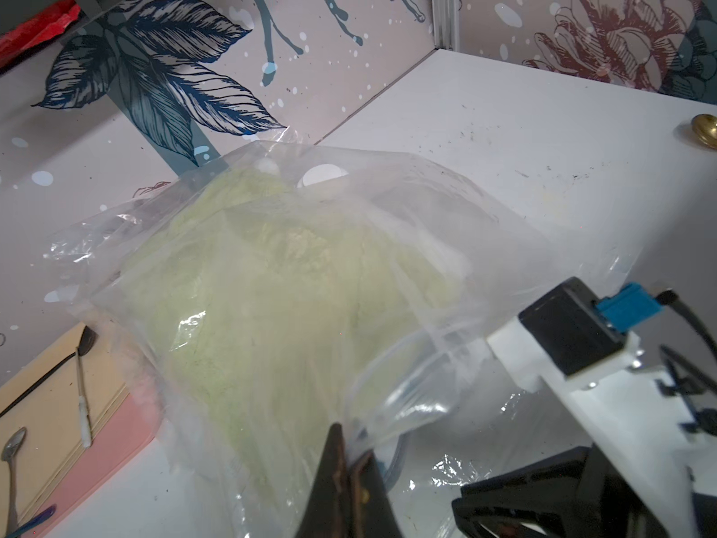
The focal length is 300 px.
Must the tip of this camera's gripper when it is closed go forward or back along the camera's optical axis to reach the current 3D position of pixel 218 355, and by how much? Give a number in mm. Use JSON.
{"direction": "forward", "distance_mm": 158}

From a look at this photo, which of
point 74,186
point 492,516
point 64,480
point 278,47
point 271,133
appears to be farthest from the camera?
point 271,133

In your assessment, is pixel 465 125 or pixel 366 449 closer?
pixel 366 449

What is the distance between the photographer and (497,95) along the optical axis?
0.552 meters

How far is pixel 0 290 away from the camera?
0.457 m

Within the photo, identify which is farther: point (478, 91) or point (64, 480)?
point (478, 91)

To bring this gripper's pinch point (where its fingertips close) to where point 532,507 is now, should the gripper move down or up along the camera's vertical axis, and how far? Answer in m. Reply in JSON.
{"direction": "down", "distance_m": 0.063}

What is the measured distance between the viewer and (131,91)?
0.442m

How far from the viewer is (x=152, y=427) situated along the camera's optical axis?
381 mm

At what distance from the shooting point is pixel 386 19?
0.640 m

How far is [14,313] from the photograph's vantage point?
481mm

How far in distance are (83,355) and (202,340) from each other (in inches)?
15.45

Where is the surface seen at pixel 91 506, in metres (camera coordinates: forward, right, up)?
(0.350, -0.322, -0.268)

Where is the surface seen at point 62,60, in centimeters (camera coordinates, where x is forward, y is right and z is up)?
(38.2, -40.2, 26.5)

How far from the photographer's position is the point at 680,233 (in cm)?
34.1

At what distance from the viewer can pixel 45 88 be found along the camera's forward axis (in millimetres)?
385

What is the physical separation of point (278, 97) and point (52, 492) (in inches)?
26.14

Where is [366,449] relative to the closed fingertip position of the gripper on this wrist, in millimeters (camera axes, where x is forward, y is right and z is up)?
(-15, 7, 4)

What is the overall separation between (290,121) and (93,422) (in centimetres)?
57.9

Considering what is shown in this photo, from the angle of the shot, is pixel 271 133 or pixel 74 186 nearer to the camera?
pixel 74 186

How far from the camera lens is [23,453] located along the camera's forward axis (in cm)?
40.9

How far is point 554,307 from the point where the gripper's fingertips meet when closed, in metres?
0.104

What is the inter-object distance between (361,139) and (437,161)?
0.172 meters

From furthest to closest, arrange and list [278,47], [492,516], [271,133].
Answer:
[271,133] > [278,47] > [492,516]

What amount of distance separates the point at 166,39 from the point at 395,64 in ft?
1.566

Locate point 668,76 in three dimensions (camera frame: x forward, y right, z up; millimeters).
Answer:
(488, 481, 280)

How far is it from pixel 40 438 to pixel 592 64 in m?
1.056
